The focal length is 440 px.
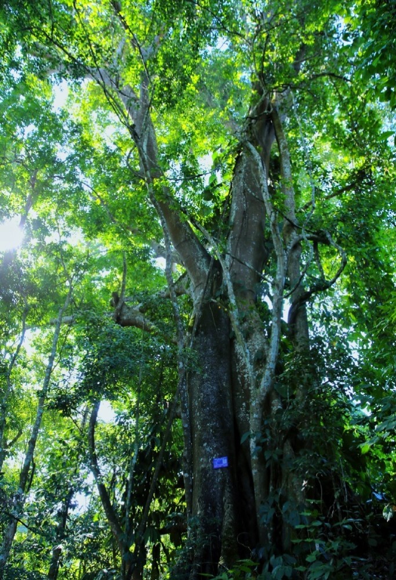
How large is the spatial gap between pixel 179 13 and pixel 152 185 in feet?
8.65

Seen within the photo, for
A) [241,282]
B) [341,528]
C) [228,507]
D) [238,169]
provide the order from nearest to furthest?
[341,528], [228,507], [241,282], [238,169]

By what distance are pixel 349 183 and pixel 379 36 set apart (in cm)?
419

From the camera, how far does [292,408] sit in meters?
4.45

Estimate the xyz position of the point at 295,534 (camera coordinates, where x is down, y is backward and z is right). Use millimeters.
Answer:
(2248, -4074, 896)

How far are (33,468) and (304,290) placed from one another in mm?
4809

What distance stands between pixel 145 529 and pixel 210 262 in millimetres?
3655

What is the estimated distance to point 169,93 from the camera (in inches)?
272

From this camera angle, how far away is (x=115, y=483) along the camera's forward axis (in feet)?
18.2

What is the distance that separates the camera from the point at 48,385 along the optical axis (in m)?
5.59

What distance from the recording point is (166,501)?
19.1 feet

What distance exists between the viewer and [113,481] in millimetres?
5516

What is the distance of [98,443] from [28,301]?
3.89 metres

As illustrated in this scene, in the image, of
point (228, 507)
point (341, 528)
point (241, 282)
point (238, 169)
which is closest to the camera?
point (341, 528)

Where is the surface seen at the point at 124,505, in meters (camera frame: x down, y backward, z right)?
(2.63, -5.41, -0.89)

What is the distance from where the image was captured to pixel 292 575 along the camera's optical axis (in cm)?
379

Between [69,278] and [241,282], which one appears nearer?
[241,282]

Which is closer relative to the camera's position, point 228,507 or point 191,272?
point 228,507

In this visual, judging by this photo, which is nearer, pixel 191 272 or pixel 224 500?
pixel 224 500

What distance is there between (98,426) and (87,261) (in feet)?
10.7

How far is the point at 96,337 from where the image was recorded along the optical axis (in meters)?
5.58

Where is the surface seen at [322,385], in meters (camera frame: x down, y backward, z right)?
(0.93, -4.33, 1.22)

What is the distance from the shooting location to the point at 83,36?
6152 mm
